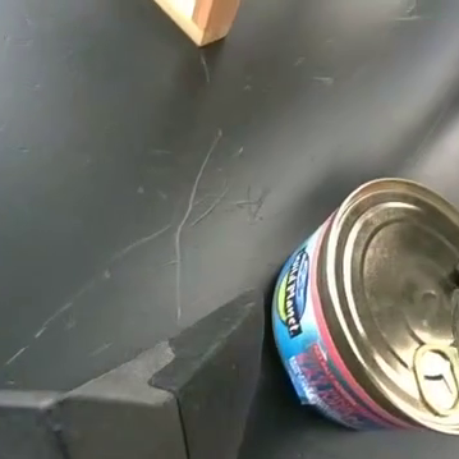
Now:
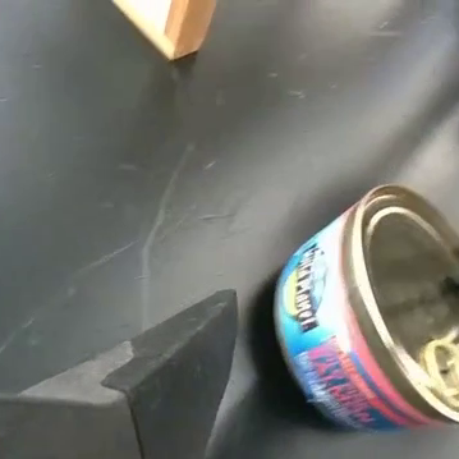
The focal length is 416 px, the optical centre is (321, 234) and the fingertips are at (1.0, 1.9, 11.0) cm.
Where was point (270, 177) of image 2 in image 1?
[296, 163]
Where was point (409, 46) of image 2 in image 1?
[435, 29]
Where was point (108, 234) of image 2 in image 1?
[141, 219]
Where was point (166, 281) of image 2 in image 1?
[197, 267]
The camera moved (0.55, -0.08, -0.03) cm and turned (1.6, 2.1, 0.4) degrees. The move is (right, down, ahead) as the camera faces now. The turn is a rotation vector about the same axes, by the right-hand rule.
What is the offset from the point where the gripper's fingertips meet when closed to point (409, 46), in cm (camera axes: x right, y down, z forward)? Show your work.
Same point in image 1: (435, 29)
Lens distortion: small
Without the rotation = (435, 29) rotated by (-1.6, -2.1, -0.4) degrees = (416, 44)
Shift in x = 416 − 409 = 7 px, too small to triangulate
Estimated depth ≈ 31.3 cm
Right of the camera = (x − centre x) × depth / focal length = (409 − 321) × 31.3 / 416 = 6.6 cm
Down from the camera = (y − centre y) × depth / focal length = (46 − 234) × 31.3 / 416 = -14.1 cm
Offset = (right, down, depth) − fingertips = (6.6, -14.1, 31.3) − (1.0, 1.9, 11.0) = (5.6, -16.0, 20.3) cm
If I closed now, would that point be between the fingertips? no
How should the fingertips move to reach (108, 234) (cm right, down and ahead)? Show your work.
Same point in image 1: (141, 219)
Lens distortion: small
Without the rotation = (141, 219) rotated by (-1.6, -2.1, -0.4) degrees = (123, 232)
Shift in x = 123 − 108 = 15 px
Pixels from centre = 123 − 321 = -198 px
Depth = (focal length × move right − pixels from centre × move ahead) / shift = (416 × 0.55 − (-198) × (-0.03)) / 15 = (228.8 − 5.94) / 15 = 222.86 / 15 = 14.9 cm
Right of the camera = (x − centre x) × depth / focal length = (108 − 321) × 14.9 / 416 = -7.6 cm
Down from the camera = (y − centre y) × depth / focal length = (234 − 234) × 14.9 / 416 = 0.0 cm
Offset = (right, down, depth) − fingertips = (-7.6, 0.0, 14.9) − (1.0, 1.9, 11.0) = (-8.6, -1.9, 3.9) cm
If I closed now, would that point be between the fingertips? no
